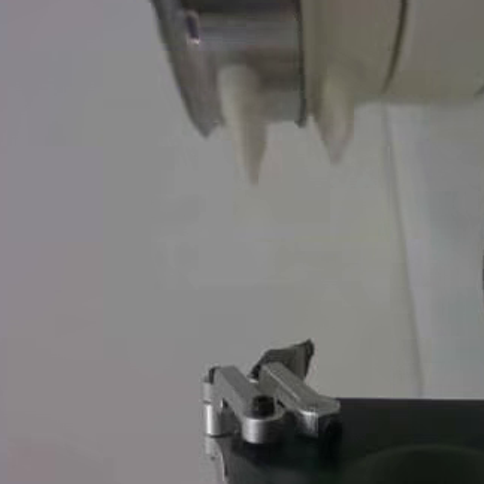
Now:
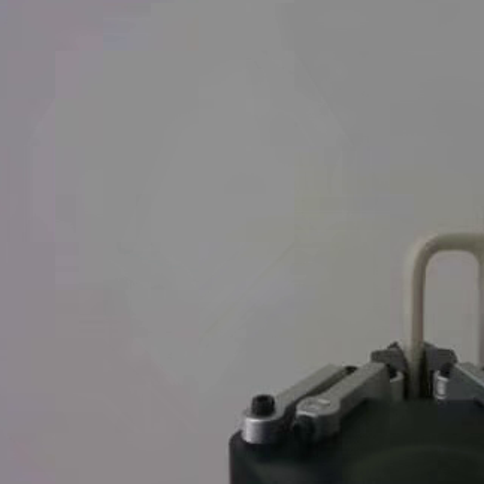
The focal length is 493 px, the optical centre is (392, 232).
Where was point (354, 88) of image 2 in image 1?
[26, 89]
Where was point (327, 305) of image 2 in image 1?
[48, 310]
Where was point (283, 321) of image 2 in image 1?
[0, 339]
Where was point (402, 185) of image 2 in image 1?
[101, 177]
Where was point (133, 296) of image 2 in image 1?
out of view
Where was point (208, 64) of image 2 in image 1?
out of view
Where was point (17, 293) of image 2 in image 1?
out of view
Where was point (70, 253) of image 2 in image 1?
out of view
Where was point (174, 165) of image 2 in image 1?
out of view
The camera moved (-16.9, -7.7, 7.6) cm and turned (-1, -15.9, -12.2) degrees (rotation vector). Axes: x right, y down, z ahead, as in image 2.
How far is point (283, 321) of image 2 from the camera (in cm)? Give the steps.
Match in image 1: (0, 339)
Lens distortion: too large to triangulate
Estimated depth ≈ 60.8 cm
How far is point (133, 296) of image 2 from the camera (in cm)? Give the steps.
Match in image 1: out of view, so can't triangulate
Estimated depth ≈ 61.8 cm
